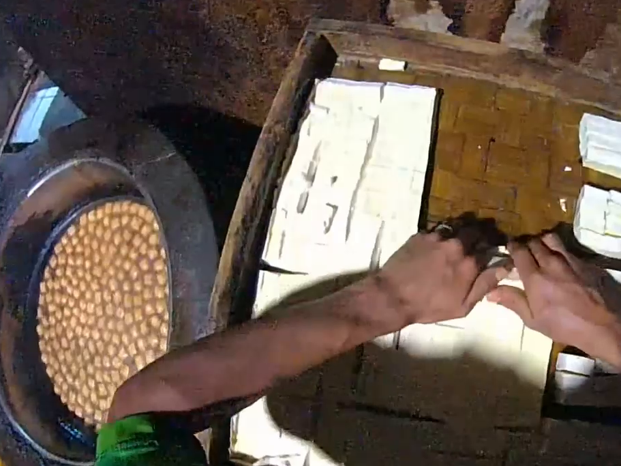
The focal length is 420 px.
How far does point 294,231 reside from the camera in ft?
1.624

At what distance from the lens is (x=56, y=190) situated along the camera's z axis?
1380 millimetres

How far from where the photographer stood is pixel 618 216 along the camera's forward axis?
0.394 m

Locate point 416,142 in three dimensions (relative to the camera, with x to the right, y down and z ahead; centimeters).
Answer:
(12.5, -11.1, 49.1)

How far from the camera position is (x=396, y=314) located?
364 millimetres

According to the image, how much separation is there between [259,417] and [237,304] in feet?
0.417

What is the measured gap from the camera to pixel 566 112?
0.499m

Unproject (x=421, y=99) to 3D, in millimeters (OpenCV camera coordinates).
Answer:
(134, -172, 504)

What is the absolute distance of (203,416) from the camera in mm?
288

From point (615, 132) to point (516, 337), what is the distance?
305mm

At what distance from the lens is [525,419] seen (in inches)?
14.67

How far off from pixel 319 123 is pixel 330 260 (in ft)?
0.589

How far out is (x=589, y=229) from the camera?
0.399 meters

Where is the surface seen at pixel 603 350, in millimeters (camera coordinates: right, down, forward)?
(264, 110, 306)

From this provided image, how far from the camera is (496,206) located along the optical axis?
47.2cm
